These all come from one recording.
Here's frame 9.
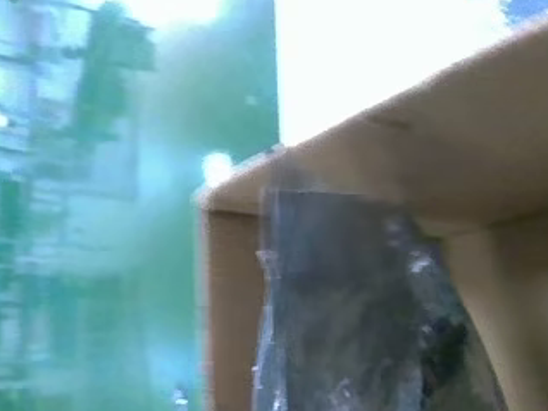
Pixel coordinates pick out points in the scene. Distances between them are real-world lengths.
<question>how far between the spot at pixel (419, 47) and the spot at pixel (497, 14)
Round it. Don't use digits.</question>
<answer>Nine centimetres.</answer>
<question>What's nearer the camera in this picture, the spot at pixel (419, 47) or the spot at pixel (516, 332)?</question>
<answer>The spot at pixel (516, 332).</answer>
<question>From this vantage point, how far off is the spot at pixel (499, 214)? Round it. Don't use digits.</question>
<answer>Thirty-three centimetres.</answer>
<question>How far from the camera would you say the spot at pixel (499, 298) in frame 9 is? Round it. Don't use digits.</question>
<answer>Thirty-four centimetres.</answer>
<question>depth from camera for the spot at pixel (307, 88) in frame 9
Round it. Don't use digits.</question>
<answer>Fifty-one centimetres.</answer>
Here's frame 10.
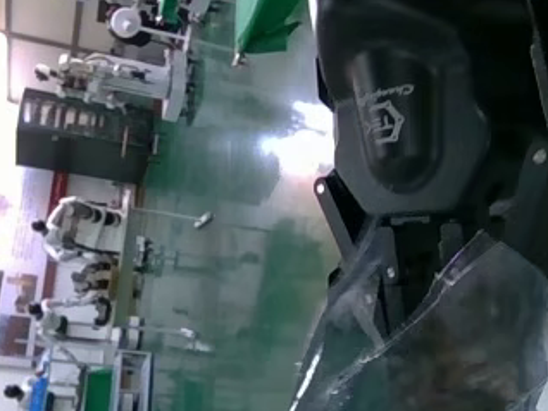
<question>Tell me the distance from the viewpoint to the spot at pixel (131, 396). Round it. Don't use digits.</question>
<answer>Five hundred ninety-one centimetres.</answer>
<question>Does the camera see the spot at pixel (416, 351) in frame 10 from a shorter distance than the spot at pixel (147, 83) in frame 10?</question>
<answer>Yes.</answer>
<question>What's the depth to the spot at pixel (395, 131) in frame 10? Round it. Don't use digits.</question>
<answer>Twenty-three centimetres.</answer>
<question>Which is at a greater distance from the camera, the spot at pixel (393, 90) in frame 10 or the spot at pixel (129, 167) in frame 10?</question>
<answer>The spot at pixel (129, 167) in frame 10.</answer>
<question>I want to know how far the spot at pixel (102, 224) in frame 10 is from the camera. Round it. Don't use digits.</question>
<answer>Six hundred fifty centimetres.</answer>
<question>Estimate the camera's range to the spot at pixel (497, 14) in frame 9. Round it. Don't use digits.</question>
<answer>Thirty-three centimetres.</answer>
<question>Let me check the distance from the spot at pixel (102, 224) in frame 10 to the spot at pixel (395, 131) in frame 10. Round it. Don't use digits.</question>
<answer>Six hundred forty-nine centimetres.</answer>
